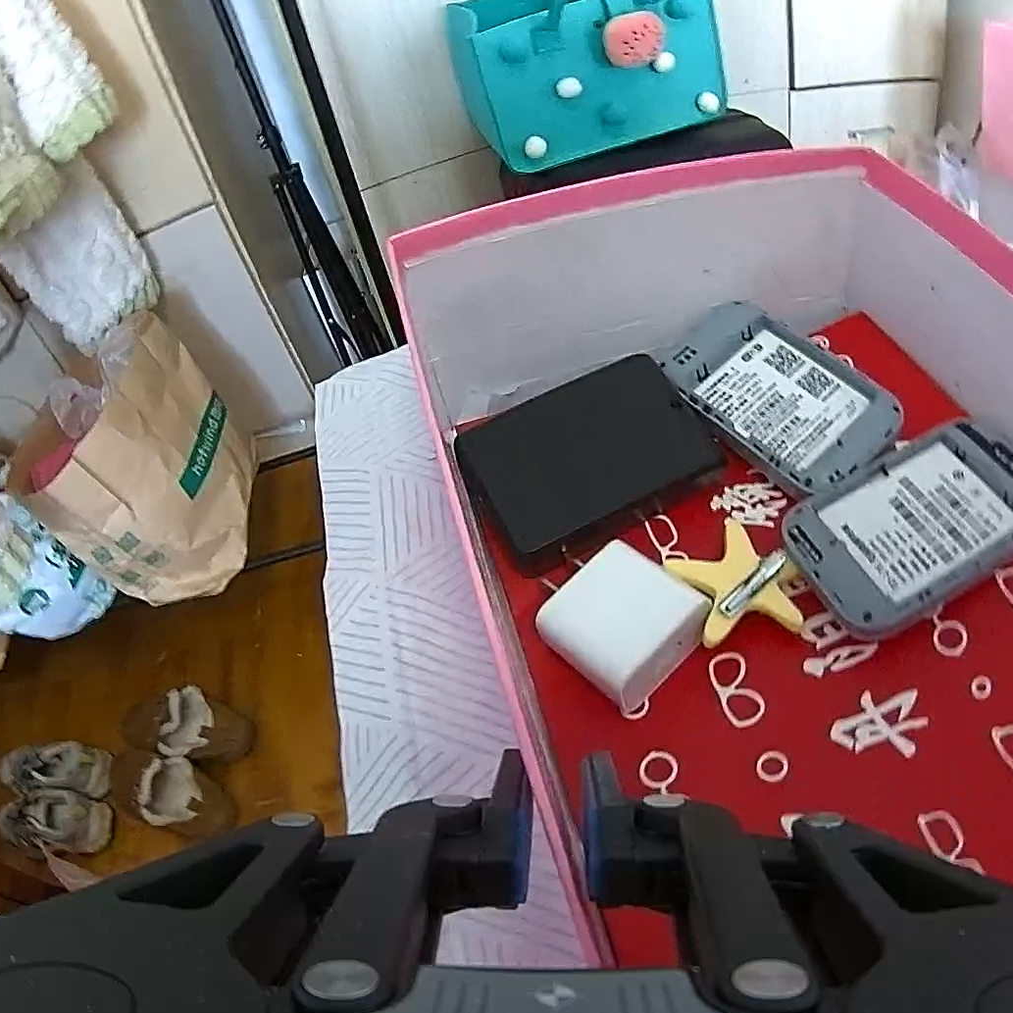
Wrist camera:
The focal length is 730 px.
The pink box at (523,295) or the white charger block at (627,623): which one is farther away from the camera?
pink box
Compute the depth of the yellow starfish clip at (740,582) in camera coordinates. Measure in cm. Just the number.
23.5
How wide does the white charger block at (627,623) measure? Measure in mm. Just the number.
45
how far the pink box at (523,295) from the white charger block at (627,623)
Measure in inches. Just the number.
5.4
